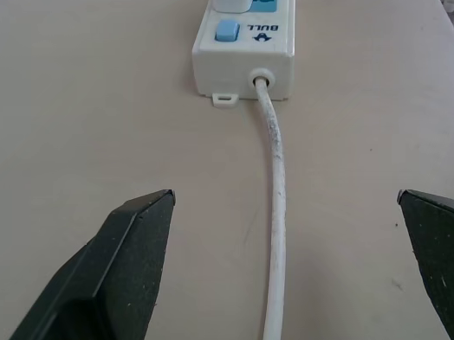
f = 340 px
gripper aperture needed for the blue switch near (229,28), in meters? 0.012
